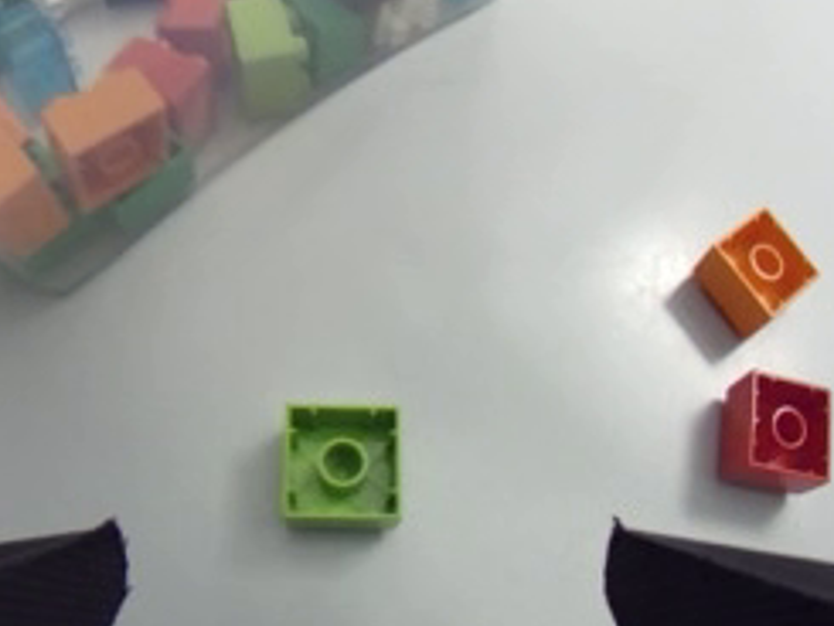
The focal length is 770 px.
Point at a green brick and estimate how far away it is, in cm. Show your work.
Position in the image: (338, 437)
Opposite edges: (340, 406), (340, 525)
Size in the image = 525 - 406 = 119 px
True size ~ 3.4 cm
Depth = focal length * true size / size in the image = 770 * 3.4 / 119 = 22.0 cm
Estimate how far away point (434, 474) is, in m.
0.23
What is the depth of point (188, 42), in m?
0.18
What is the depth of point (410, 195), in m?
0.26
